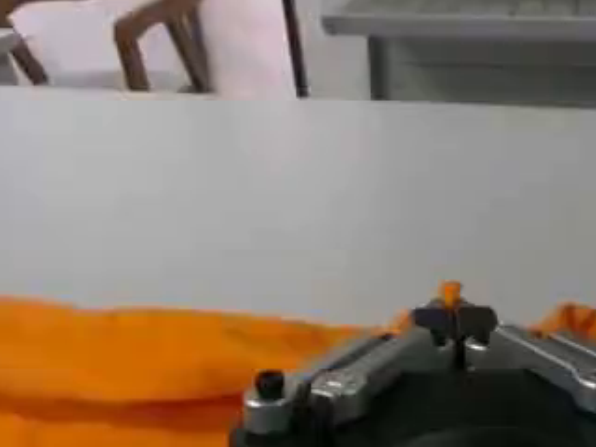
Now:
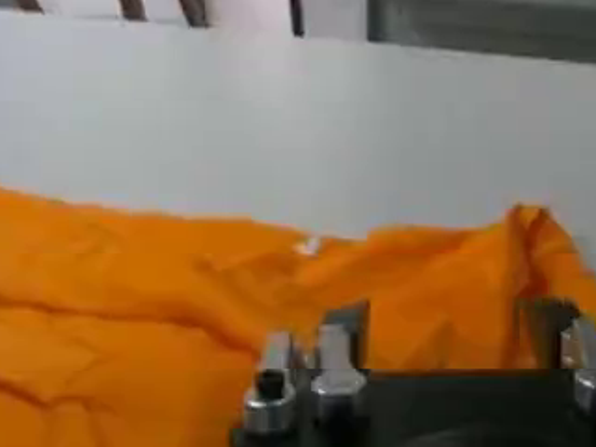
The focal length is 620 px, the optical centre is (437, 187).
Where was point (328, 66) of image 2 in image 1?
[334, 128]
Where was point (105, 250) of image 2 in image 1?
[103, 368]
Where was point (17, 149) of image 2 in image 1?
[10, 247]
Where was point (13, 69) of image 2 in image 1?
[8, 153]
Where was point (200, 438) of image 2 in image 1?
out of view
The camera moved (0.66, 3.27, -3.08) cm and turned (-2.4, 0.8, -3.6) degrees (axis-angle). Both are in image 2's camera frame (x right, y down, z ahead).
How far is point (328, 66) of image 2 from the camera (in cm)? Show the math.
In image 1: (334, 128)
Lens distortion: small
Corrected for the turn = (334, 128) rotated by (2.4, -0.8, 3.6) degrees = (329, 95)
Disparity in y = 95 − 66 = 29 px
Pixels from centre = 95 − 187 = -92 px
Depth = (focal length × move down − pixels from centre × move ahead) / disparity = (620 × 3.27 − (-92) × (-3.08)) / 29 = (2027.4 − 283.36) / 29 = 1744.04 / 29 = 60.1 cm
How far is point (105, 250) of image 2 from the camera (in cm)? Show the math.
In image 1: (103, 368)
Lens distortion: small
Corrected for the turn = (103, 368) rotated by (2.4, -0.8, 3.6) degrees = (85, 320)
Disparity in y = 320 − 250 = 70 px
Pixels from centre = 320 − 187 = 133 px
Depth = (focal length × move down − pixels from centre × move ahead) / disparity = (620 × 3.27 − 133 × (-3.08)) / 70 = (2027.4 − (-409.64)) / 70 = 2437.04 / 70 = 34.8 cm
